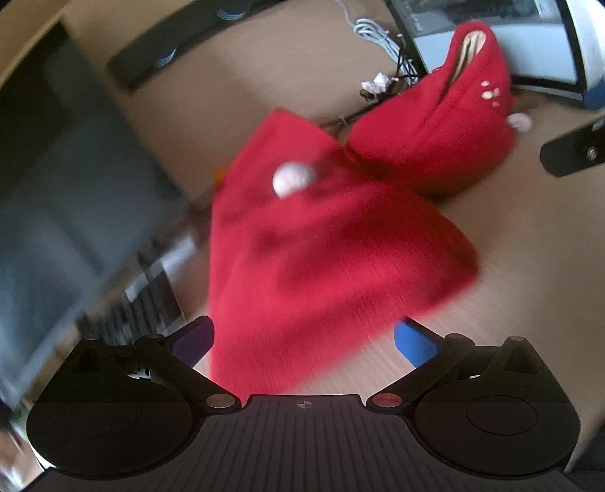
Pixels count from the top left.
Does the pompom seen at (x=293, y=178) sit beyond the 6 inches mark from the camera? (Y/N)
Y.
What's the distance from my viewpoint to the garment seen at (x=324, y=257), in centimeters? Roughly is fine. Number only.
14
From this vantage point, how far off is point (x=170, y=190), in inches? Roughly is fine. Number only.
13
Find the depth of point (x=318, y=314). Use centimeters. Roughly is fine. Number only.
14
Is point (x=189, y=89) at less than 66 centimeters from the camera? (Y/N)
Y.
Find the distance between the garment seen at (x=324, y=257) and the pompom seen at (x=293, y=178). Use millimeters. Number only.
130
